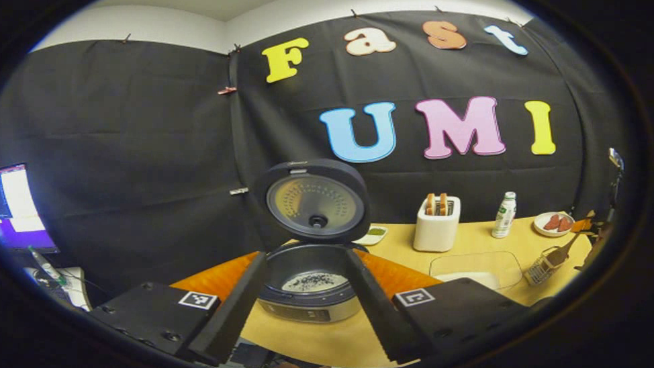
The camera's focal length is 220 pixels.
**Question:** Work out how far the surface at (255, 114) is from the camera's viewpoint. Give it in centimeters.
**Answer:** approx. 104.9 cm

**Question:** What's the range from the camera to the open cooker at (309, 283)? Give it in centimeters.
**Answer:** approx. 47.7 cm

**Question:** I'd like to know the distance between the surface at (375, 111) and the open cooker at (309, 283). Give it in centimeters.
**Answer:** approx. 77.4 cm

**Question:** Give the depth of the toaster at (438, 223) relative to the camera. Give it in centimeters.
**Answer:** approx. 57.4 cm

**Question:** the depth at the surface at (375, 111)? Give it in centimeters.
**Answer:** approx. 85.2 cm

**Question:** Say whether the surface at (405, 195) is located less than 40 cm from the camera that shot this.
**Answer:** no

